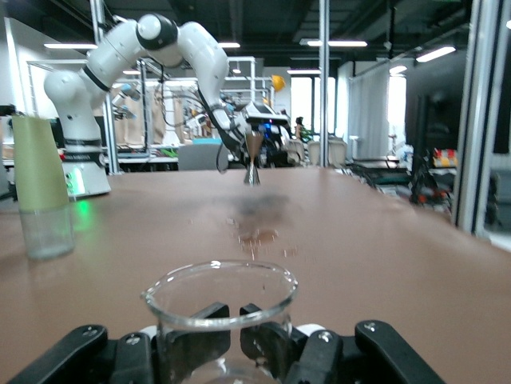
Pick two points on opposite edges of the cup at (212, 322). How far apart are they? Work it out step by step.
Real size ≈ 4.6 cm
Edge pixels: (157, 322), (290, 322)
Apparent size = 290 − 157 = 133 px
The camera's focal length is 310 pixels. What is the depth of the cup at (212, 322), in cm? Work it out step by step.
Distance = focal length × real size / apparent size = 310 × 4.6 / 133 = 10.7 cm
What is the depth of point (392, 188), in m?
1.150
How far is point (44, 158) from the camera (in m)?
0.496
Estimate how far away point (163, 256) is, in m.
0.524
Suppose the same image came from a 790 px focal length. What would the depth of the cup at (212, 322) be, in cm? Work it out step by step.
Distance = focal length × real size / apparent size = 790 × 4.6 / 133 = 27.3 cm
